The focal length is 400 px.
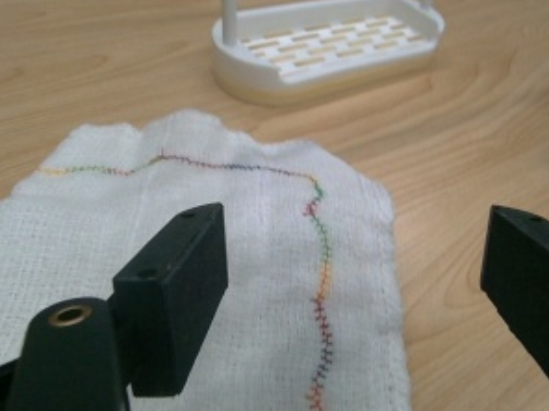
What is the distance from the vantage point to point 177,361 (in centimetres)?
7.0

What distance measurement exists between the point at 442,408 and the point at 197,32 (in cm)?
25.8

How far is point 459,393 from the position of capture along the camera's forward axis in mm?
132

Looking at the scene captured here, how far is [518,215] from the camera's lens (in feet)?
0.278

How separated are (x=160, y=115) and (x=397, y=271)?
0.468ft

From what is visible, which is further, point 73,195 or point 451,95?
point 451,95

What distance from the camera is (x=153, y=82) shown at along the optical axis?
23.4 centimetres

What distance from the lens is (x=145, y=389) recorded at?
0.071 meters

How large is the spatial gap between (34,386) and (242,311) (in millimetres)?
98

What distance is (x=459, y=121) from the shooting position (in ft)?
0.766

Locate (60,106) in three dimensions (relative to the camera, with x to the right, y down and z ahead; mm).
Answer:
(-108, -50, 215)

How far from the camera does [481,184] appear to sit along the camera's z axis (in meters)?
0.199

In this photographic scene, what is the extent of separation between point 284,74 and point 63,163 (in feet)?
0.380

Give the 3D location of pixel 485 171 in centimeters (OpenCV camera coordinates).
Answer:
(11.4, -1.9, 20.6)

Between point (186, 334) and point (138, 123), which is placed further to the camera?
point (138, 123)

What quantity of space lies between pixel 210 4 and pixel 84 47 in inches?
3.95

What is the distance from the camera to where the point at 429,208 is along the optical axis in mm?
186

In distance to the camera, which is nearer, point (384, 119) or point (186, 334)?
point (186, 334)

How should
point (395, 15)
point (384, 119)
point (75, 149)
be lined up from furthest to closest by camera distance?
1. point (395, 15)
2. point (384, 119)
3. point (75, 149)

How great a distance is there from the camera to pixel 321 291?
155mm

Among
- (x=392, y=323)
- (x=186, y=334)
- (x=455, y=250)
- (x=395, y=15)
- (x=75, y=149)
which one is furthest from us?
(x=395, y=15)

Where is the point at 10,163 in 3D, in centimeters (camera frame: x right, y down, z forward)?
(-11.5, -1.8, 18.7)

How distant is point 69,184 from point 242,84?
9.9cm
